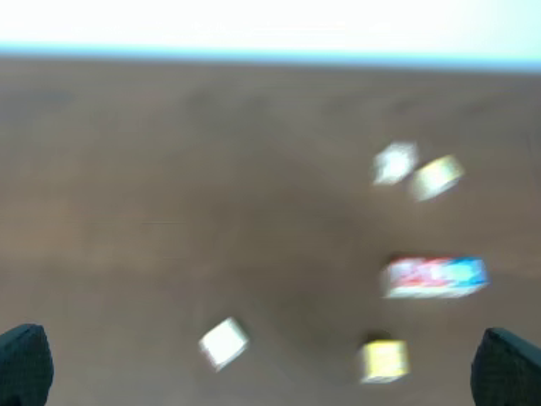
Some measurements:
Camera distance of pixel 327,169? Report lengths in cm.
61.2 cm
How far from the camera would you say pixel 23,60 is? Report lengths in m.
0.687 m
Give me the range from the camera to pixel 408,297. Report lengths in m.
0.523 m
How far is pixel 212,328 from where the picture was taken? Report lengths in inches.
19.2 in
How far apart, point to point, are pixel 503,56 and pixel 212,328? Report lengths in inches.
25.2 in
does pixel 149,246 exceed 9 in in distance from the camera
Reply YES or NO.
YES
